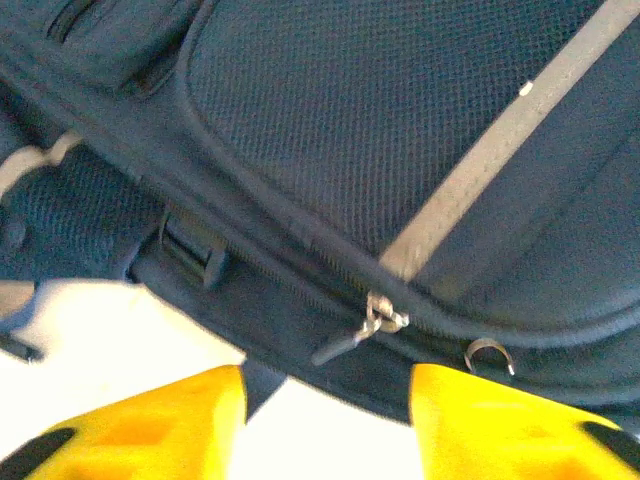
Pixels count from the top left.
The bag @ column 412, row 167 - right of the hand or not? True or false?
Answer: true
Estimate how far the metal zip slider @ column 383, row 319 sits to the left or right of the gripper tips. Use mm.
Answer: 17 millimetres right
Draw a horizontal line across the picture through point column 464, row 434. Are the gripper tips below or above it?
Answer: above
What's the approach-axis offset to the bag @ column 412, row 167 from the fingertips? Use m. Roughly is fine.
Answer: about 0.04 metres
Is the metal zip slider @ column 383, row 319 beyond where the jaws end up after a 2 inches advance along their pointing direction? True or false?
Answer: false
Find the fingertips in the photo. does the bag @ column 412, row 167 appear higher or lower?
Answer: higher
